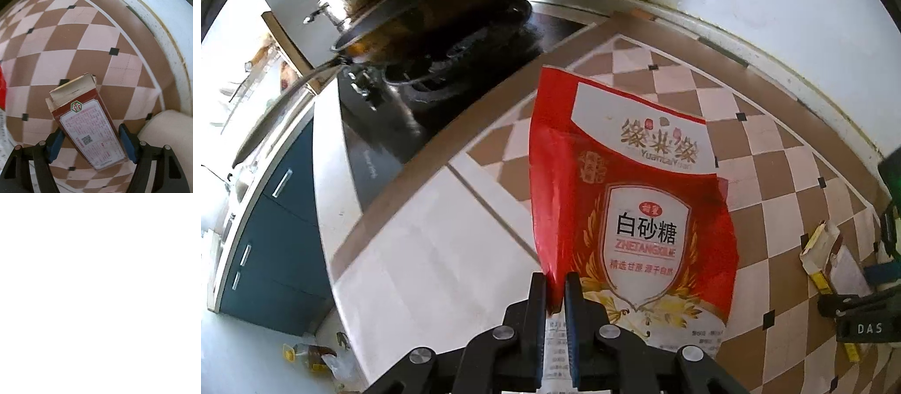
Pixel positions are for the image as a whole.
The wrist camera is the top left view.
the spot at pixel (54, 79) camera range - 11.0 cm
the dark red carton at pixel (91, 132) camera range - 9.3 cm
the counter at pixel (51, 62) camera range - 10.7 cm
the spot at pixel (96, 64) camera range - 11.7 cm
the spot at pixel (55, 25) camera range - 9.8 cm
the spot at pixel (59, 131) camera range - 8.6 cm
